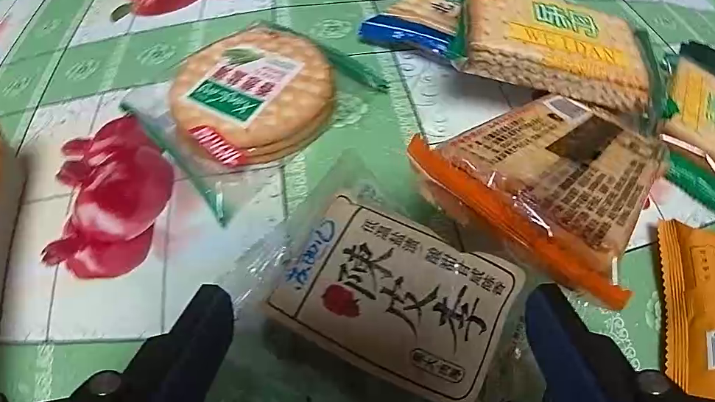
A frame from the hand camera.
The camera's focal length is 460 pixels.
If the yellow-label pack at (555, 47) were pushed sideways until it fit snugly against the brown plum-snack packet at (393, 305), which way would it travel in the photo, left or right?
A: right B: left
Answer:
B
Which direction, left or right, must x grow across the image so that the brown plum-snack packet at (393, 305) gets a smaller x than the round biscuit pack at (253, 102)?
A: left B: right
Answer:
A
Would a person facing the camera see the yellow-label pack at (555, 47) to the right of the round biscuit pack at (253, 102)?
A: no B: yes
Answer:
A
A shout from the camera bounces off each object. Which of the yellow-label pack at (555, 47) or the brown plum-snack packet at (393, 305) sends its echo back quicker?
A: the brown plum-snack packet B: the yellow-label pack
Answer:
A
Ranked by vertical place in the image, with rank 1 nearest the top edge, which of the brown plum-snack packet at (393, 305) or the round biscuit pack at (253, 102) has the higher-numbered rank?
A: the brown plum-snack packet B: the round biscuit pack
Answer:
A
